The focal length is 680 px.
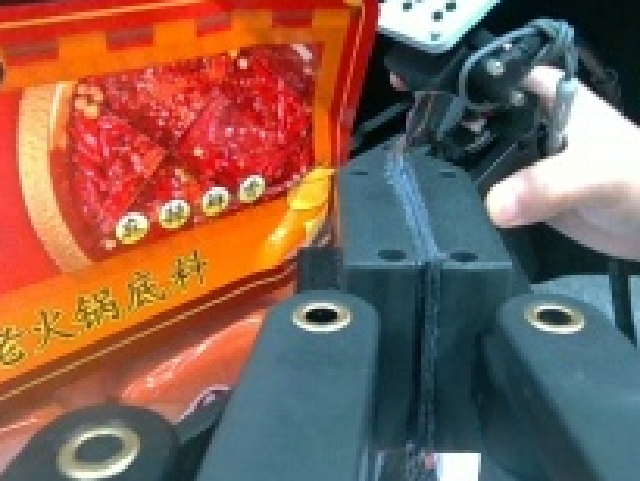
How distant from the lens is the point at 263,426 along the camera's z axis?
0.062m

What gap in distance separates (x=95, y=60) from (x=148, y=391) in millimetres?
88

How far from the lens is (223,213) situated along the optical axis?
0.611ft

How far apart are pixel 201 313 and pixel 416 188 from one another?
3.79 inches

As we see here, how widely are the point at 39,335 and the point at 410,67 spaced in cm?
19.8

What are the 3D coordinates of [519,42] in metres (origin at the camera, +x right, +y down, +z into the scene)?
(0.083, -0.082, 0.276)

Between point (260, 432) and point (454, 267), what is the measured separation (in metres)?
0.036

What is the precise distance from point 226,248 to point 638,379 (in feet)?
0.453

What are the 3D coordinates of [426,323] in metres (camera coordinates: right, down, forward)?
(0.014, 0.011, 0.090)

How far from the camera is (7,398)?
0.538 feet

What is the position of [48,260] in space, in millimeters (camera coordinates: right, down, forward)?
(-63, 5, 161)

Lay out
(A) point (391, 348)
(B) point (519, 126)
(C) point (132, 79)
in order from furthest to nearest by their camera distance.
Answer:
(B) point (519, 126), (C) point (132, 79), (A) point (391, 348)

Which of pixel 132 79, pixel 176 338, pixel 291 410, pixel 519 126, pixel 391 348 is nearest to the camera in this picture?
pixel 291 410

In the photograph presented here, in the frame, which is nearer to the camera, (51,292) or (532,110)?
(51,292)

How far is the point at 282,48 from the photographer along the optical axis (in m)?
0.176

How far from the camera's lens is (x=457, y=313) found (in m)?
0.087

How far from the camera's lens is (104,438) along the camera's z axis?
63 mm

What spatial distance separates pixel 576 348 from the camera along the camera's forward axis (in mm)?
72

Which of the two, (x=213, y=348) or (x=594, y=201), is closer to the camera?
(x=213, y=348)

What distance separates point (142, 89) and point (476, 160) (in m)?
0.170

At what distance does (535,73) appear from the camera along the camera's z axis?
285 mm

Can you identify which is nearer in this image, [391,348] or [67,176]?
[391,348]

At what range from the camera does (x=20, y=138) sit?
0.481ft
